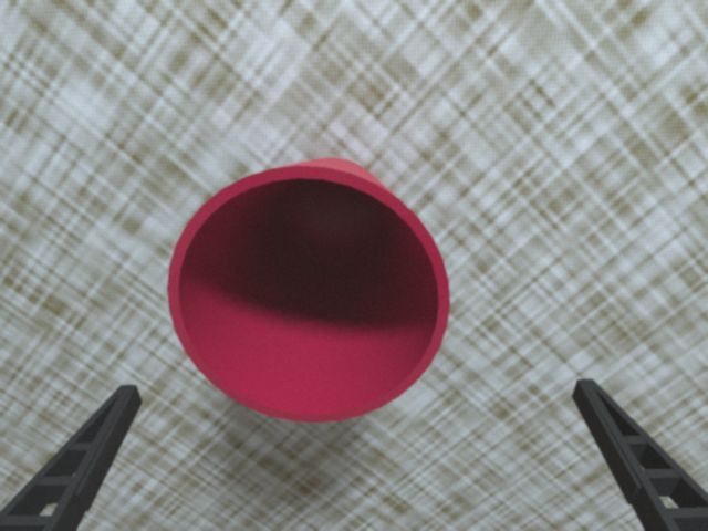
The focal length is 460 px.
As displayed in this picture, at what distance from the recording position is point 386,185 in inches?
8.28

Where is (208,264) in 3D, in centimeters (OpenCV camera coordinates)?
(-4.4, 0.0, 14.0)

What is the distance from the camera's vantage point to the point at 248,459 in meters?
0.269

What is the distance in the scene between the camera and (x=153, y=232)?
0.724 feet

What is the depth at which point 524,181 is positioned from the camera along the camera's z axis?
0.684ft

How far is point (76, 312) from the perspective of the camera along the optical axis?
237mm

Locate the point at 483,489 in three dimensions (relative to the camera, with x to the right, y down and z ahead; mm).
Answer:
(77, 132, 273)

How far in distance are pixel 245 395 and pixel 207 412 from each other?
0.455 feet

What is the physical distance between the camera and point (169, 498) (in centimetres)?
28.1

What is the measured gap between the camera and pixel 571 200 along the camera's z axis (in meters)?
0.211

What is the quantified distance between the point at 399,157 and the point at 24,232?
0.596ft

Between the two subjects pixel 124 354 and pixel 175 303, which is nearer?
pixel 175 303

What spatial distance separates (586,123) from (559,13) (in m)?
0.046

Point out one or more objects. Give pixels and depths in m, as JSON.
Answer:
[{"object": "cup", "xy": [309, 292], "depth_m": 0.196}]

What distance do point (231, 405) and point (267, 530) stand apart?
0.095 m

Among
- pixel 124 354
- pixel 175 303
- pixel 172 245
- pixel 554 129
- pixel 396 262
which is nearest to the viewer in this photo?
pixel 175 303

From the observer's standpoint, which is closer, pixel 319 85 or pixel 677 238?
pixel 319 85

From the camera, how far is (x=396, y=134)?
20.2 cm
